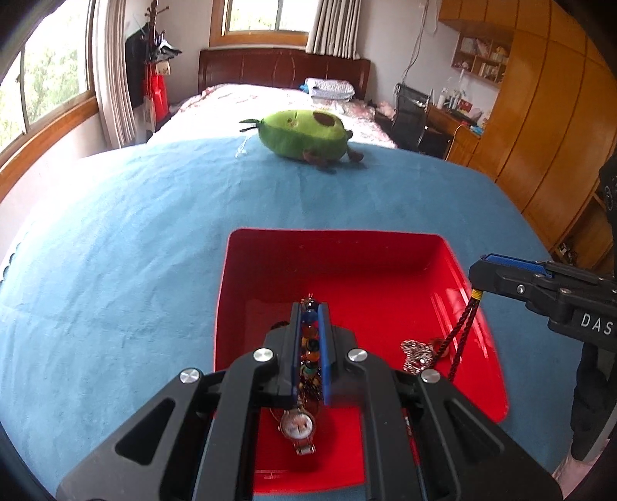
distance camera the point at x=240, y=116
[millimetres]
1448
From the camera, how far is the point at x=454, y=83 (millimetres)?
1957
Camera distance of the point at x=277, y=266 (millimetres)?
268
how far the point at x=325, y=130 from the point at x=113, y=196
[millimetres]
437
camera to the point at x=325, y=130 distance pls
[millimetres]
410
